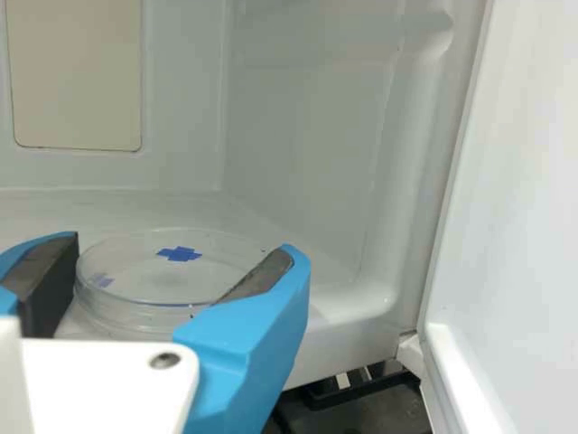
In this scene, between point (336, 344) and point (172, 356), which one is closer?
point (172, 356)

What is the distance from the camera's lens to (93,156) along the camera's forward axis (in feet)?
1.174

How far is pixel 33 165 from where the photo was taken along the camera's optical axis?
0.341m

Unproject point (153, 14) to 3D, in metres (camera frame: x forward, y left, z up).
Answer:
(0.350, 0.122, 0.177)

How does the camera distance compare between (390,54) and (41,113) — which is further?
(41,113)

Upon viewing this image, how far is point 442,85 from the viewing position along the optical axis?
7.20 inches

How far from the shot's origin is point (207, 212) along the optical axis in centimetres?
34.6

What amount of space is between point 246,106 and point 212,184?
95 mm

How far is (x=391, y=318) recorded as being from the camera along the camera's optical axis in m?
0.211

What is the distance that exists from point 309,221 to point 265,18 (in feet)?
0.573

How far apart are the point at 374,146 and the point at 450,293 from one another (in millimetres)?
91

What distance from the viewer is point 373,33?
0.720ft

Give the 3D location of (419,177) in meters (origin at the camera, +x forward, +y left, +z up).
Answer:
(0.195, -0.063, 0.019)

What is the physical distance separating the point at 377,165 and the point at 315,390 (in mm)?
123

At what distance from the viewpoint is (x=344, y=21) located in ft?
0.791

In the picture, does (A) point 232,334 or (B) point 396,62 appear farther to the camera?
(B) point 396,62

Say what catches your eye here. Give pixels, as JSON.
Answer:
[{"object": "clear round petri dish", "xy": [148, 272]}]

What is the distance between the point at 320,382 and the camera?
20.1cm
